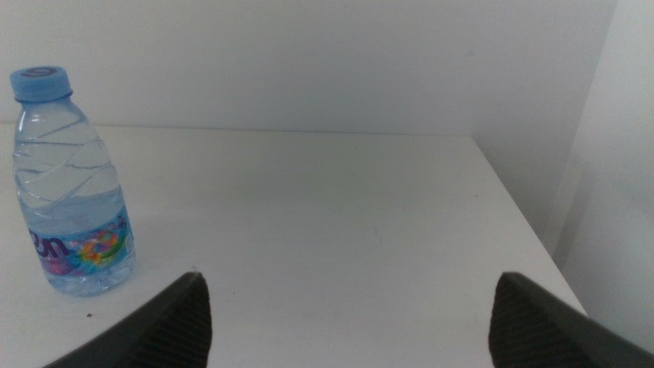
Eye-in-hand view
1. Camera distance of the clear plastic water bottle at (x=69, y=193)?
Around 30.9 cm
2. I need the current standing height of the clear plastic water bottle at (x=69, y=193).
Around 16.5 cm
